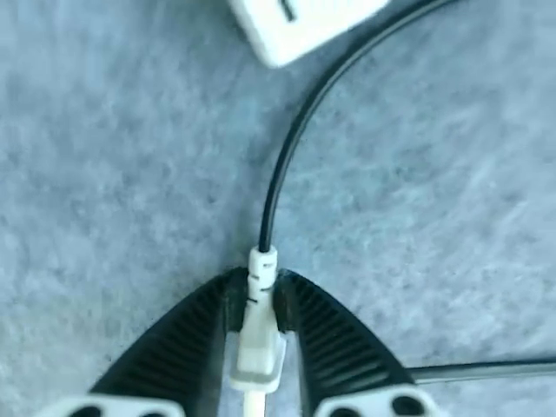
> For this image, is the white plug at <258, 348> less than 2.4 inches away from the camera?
No
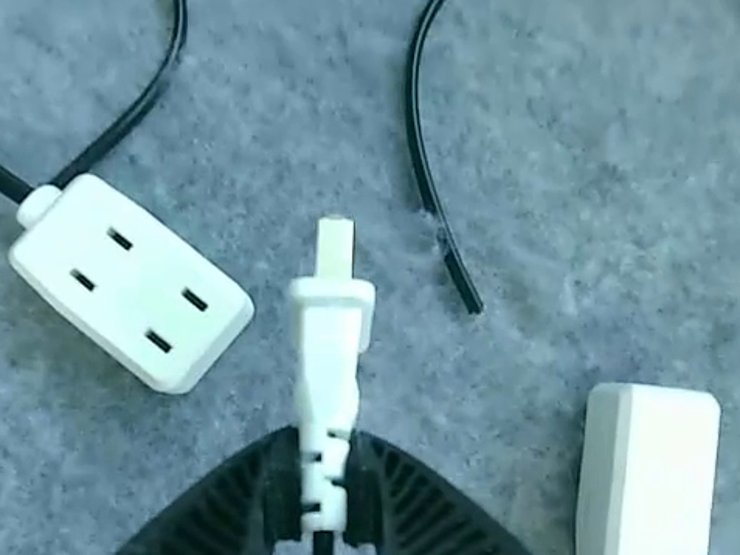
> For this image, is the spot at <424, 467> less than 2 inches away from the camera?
No
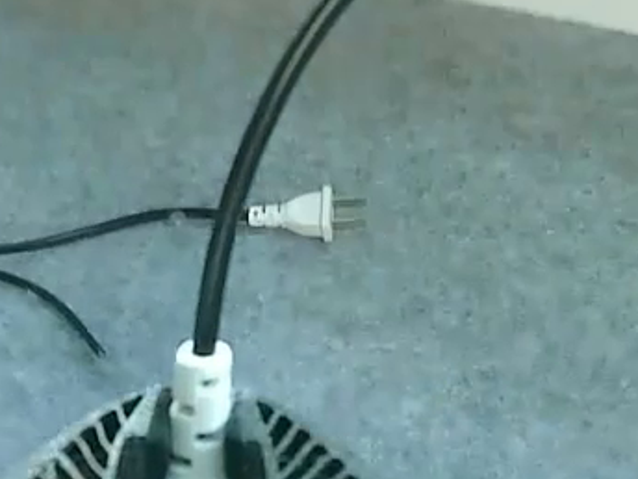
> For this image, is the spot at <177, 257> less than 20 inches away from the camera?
Yes
